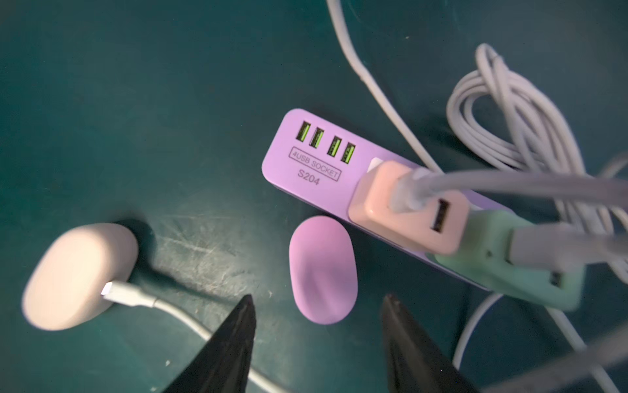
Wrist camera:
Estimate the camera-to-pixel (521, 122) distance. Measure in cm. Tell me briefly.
About 12.5 centimeters.
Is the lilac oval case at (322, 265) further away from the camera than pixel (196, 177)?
no
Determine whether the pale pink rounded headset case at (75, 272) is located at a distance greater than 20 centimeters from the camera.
no
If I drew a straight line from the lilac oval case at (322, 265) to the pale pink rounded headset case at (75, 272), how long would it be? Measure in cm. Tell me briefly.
~14.6 centimeters
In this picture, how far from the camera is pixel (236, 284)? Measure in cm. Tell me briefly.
Close to 15.6 centimeters.
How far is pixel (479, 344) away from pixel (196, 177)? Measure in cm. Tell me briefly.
My estimate is 23.2 centimeters.
